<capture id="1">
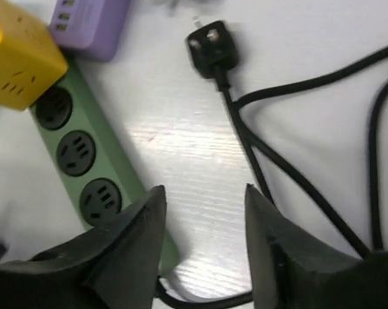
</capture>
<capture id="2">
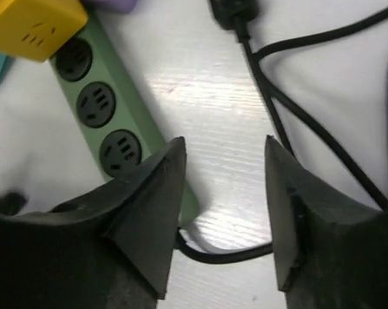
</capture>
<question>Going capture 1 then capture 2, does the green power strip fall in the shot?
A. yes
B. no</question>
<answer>B. no</answer>
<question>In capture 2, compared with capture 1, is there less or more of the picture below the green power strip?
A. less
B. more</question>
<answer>B. more</answer>
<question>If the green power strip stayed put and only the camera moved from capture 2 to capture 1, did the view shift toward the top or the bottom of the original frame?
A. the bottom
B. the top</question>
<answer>B. the top</answer>
